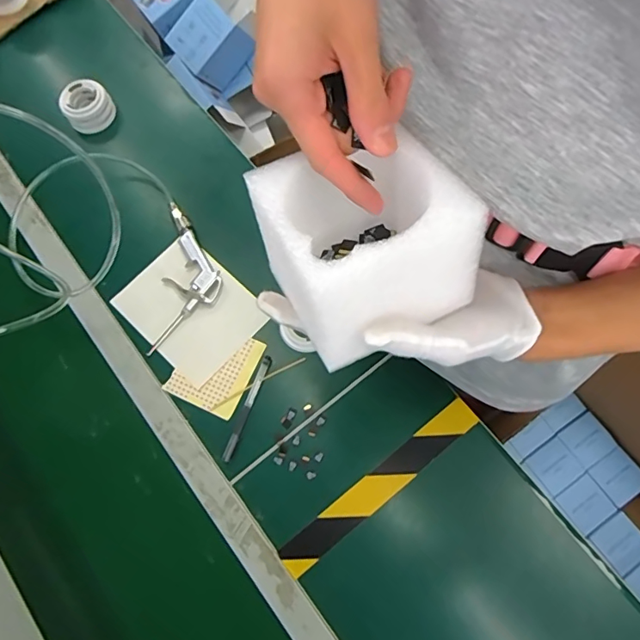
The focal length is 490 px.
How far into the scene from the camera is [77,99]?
780mm

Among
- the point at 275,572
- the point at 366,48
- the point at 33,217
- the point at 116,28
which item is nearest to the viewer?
the point at 366,48

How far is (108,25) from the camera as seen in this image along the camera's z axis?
3.170ft

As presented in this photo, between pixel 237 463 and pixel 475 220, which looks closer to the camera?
pixel 475 220

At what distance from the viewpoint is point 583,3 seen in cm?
23.7

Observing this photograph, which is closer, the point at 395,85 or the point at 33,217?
the point at 395,85

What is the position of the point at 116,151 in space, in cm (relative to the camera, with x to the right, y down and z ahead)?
(-33.3, -27.5, 80.8)

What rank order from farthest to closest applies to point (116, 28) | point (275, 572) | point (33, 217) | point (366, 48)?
point (116, 28) > point (33, 217) > point (275, 572) > point (366, 48)

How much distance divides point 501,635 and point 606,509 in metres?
0.750

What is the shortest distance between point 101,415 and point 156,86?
0.539 m

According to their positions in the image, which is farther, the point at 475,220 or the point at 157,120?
the point at 157,120

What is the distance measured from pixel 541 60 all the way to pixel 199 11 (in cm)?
93.2

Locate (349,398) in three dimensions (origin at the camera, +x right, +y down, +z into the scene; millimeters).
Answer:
(39, 105, 657)

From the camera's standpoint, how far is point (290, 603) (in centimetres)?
58.8

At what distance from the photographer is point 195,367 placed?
671 millimetres

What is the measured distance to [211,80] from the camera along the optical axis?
1014 mm

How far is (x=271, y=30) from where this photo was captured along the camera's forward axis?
0.772ft

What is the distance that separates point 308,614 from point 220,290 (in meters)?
0.427

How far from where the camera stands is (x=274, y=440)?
0.645 metres

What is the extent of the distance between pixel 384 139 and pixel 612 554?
1255 millimetres

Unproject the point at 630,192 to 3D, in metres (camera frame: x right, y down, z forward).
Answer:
(0.175, -0.072, 0.279)

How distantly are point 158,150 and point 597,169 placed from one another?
0.699 meters

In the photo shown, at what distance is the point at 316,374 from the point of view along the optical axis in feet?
2.188
